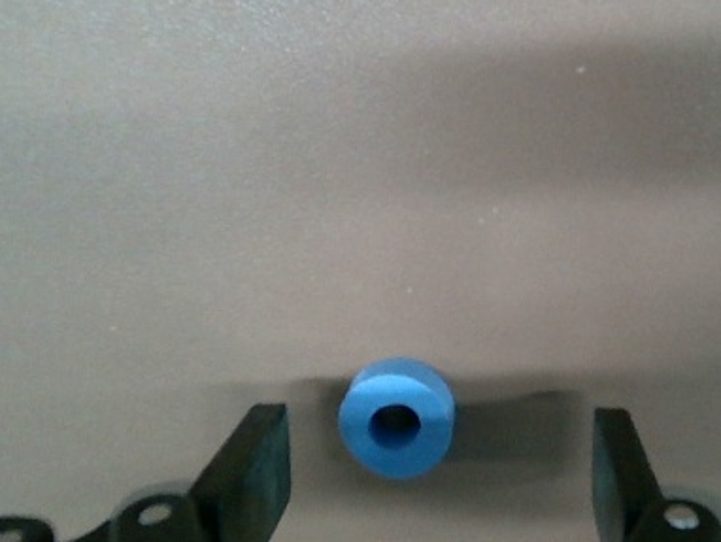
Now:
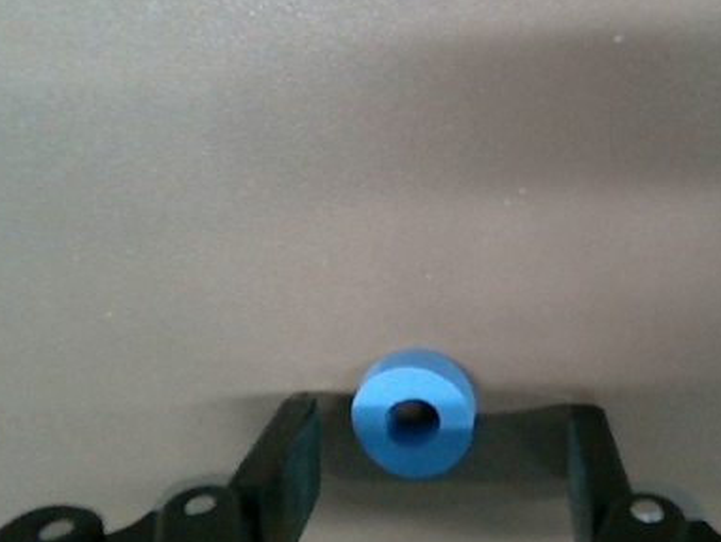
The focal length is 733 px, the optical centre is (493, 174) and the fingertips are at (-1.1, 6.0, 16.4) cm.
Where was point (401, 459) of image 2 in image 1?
[384, 461]
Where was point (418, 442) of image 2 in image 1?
[400, 445]
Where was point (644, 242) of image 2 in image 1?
[632, 245]
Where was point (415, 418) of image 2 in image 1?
[398, 423]
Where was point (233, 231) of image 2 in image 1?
[228, 249]
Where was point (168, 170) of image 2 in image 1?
[167, 193]
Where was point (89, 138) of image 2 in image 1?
[94, 164]
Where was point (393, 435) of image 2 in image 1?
[376, 439]
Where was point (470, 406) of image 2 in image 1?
[450, 413]
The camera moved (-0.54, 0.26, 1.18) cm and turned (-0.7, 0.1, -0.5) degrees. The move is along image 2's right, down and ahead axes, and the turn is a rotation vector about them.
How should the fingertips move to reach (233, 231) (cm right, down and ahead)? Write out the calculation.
In image 1: (228, 249)
Lens distortion: small
Without the rotation = (228, 249) rotated by (0.7, -0.1, 0.5) degrees = (226, 238)
Disparity in x = 226 - 233 = -7 px, too small to triangulate
Estimated depth ~ 15.0 cm
Right of the camera = (x - centre x) * depth / focal length = (233 - 493) * 15.0 / 733 = -5.3 cm
Down from the camera = (y - centre y) * depth / focal length = (231 - 174) * 15.0 / 733 = 1.2 cm
From the fingertips = (right, down, depth) - fingertips = (-5.3, 1.2, 15.0) - (-1.1, 6.0, 16.4) = (-4.2, -4.8, -1.4) cm
Between the fingers? no
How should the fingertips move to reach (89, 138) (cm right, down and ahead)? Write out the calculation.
In image 1: (94, 164)
Lens distortion: small
Without the rotation = (94, 164) rotated by (0.7, -0.1, 0.5) degrees = (92, 152)
Disparity in y = 152 - 138 = 14 px
Pixels from centre = 152 - 174 = -22 px
Depth = (focal length * move down - pixels from centre * move ahead) / disparity = (733 * 0.26 - (-22) * 1.18) / 14 = (190.58 - (-25.96)) / 14 = 216.54 / 14 = 15.5 cm
Right of the camera = (x - centre x) * depth / focal length = (89 - 493) * 15.5 / 733 = -8.5 cm
Down from the camera = (y - centre y) * depth / focal length = (138 - 174) * 15.5 / 733 = -0.8 cm
From the fingertips = (right, down, depth) - fingertips = (-8.5, -0.8, 15.5) - (-1.1, 6.0, 16.4) = (-7.4, -6.8, -0.9) cm
Between the fingers? no
